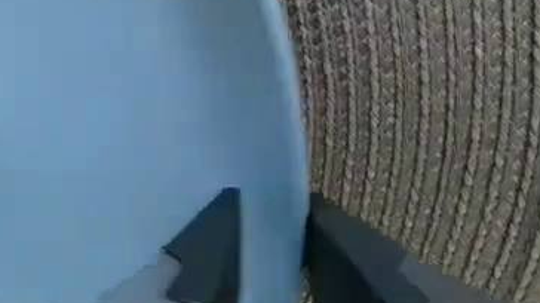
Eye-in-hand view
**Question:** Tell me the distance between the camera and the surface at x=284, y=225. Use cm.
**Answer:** 10cm

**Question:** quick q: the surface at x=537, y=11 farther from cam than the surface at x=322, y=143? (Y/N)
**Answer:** N

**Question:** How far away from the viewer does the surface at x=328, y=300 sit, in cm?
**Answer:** 9cm

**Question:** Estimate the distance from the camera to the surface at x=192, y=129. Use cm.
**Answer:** 11cm

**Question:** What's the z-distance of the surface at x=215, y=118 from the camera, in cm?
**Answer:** 11cm

